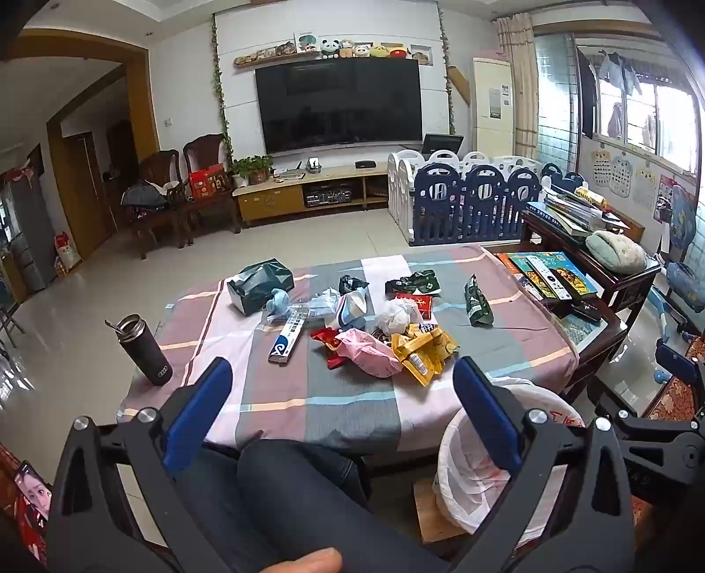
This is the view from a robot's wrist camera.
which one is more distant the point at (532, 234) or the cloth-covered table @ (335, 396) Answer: The point at (532, 234).
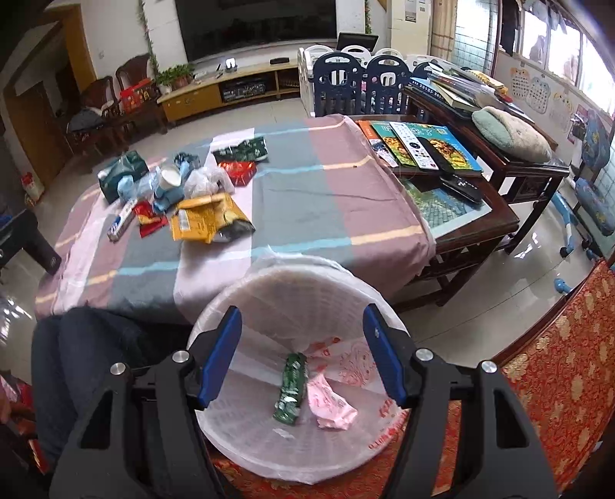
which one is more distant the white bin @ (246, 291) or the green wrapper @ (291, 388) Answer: The green wrapper.
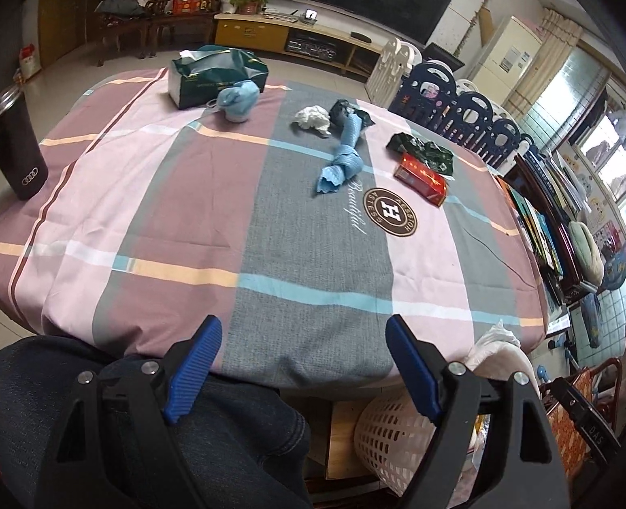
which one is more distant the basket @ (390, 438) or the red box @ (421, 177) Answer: The red box.
